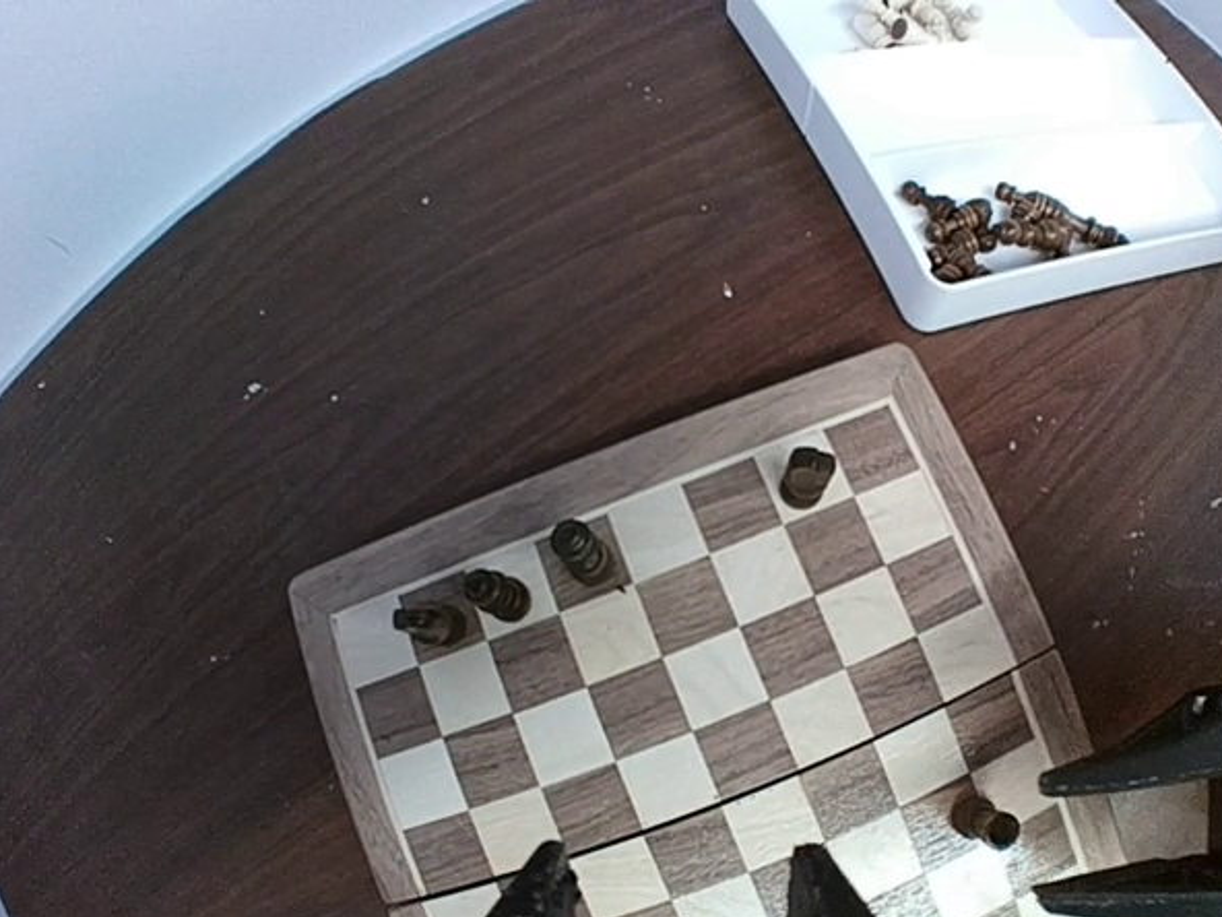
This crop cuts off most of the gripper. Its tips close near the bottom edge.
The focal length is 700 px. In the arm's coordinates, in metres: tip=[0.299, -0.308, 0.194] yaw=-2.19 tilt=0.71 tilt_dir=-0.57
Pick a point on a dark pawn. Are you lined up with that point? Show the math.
Dark pawn: pixel (498, 593)
Going straight down, the gripper lands at: (700, 781)
Gap right in the picture ≈ -0.069 m
Gap up in the picture ≈ 0.064 m
Picture right, in the arm's axes = (cos(yaw), sin(yaw)) = (cos(-2.19), sin(-2.19)) = (-0.580, -0.814)
Picture up, in the arm's axes = (-sin(yaw), cos(yaw)) = (0.814, -0.580)
Move = gap right × picture right + gap up × picture up = -0.069 × (-0.580, -0.814) + 0.064 × (0.814, -0.580) = (0.092, 0.019) m
Target = tip + move = (0.299, -0.308) + (0.092, 0.019) = (0.391, -0.289) m
Length of the move = √(0.092² + 0.019²) = 0.094 m
Lined up (within 0.02 m)? 0.094 ≥ 0.02, so no
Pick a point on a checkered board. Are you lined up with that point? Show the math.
Checkered board: pixel (682, 909)
Going straight down, the gripper lands at: (700, 781)
Gap right in the picture ≈ -0.006 m
Gap up in the picture ≈ -0.051 m
Picture right, in the arm's axes = (cos(yaw), sin(yaw)) = (cos(-2.19), sin(-2.19)) = (-0.580, -0.814)
Picture up, in the arm's axes = (-sin(yaw), cos(yaw)) = (0.814, -0.580)
Move = gap right × picture right + gap up × picture up = -0.006 × (-0.580, -0.814) + (-0.051) × (0.814, -0.580) = (-0.038, 0.034) m
Target = tip + move = (0.299, -0.308) + (-0.038, 0.034) = (0.261, -0.274) m
Length of the move = √((-0.038)² + 0.034²) = 0.051 m
Lined up (within 0.02 m)? 0.051 ≥ 0.02, so no
